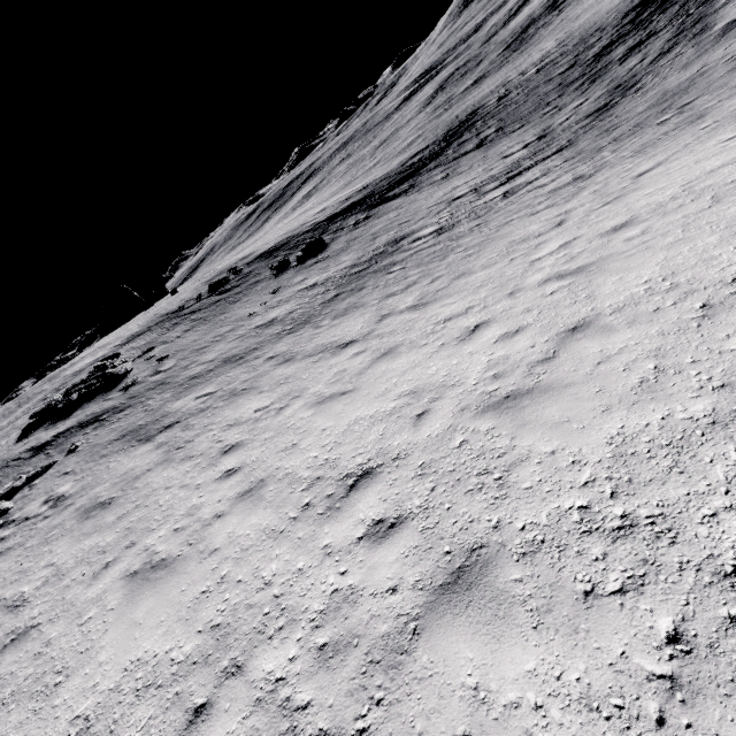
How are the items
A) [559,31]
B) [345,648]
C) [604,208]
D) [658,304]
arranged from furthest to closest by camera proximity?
[559,31], [604,208], [658,304], [345,648]

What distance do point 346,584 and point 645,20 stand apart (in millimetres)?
35608

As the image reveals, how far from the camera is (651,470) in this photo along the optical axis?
10.7ft

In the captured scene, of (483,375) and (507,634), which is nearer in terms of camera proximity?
(507,634)

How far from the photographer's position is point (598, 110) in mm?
18531

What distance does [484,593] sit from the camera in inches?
121

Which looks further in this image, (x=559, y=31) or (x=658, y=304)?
(x=559, y=31)

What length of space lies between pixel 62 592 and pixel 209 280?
99.5ft

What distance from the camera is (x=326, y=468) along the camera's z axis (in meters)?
5.84

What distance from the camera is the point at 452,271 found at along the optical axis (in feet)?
39.0

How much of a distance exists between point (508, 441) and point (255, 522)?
380 centimetres

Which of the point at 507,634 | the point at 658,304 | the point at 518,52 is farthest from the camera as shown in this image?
the point at 518,52

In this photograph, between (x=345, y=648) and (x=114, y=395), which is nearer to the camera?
(x=345, y=648)

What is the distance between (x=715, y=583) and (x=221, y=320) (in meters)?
21.7

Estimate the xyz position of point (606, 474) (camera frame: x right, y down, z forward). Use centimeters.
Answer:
(224, 100, 345)

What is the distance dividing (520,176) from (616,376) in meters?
16.8

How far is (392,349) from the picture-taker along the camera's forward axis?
8.80 m

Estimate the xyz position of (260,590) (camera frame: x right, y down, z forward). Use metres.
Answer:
(-1.27, 2.63, 4.34)

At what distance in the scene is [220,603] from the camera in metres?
4.46

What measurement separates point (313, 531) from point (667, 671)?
3.60 meters

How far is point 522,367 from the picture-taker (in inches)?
221

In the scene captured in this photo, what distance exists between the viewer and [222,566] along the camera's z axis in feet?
16.4

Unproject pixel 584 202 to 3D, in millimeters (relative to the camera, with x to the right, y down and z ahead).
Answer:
(6553, -4989, 11125)
